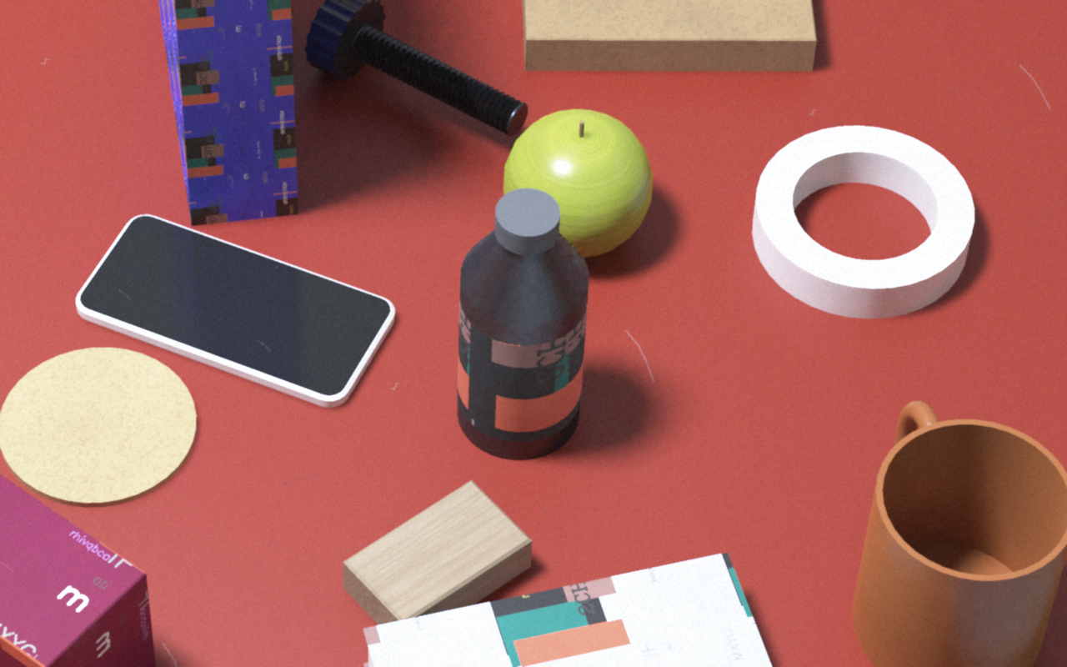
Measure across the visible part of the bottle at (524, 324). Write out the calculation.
Physical size ≈ 6.0 cm
Opposite edges: (459, 322), (585, 326)
Apparent size = √((585 − 459)² + (326 − 322)²) = 126 px
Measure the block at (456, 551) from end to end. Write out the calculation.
Physical size ≈ 8.1 cm
Opposite edges: (365, 610), (509, 518)
Apparent size = √((509 − 365)² + (610 − 518)²) = 171 px
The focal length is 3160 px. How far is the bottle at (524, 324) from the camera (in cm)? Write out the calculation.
Distance = focal length × physical size ÷ apparent size = 3160 × 6.0 ÷ 126 = 150.5 cm
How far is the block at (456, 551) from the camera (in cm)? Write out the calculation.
Distance = focal length × physical size ÷ apparent size = 3160 × 8.1 ÷ 171 = 149.7 cm
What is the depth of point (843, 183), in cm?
168.0
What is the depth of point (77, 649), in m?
1.393
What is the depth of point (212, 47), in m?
1.547
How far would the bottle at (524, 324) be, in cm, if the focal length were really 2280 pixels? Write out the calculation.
Distance = focal length × physical size ÷ apparent size = 2280 × 6.0 ÷ 126 = 108.6 cm
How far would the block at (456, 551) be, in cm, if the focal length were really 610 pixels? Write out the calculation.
Distance = focal length × physical size ÷ apparent size = 610 × 8.1 ÷ 171 = 28.9 cm
